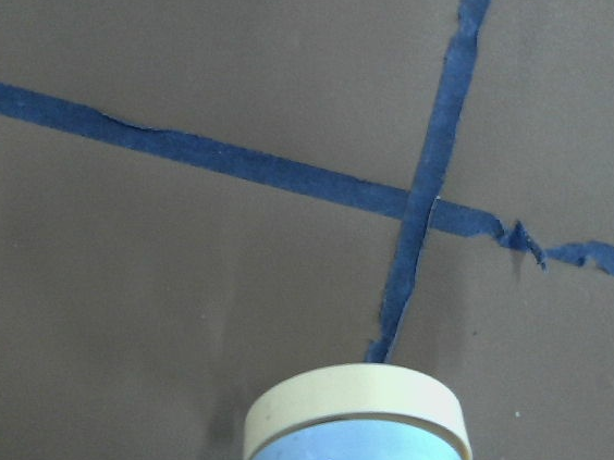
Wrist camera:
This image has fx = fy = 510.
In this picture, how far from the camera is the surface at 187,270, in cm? 17.2 cm.
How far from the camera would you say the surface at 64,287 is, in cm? 17.2 cm.
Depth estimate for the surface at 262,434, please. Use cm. 12.5 cm.
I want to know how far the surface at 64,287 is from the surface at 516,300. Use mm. 154 mm.
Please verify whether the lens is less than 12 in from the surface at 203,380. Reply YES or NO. YES.
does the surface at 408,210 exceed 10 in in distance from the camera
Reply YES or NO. NO.
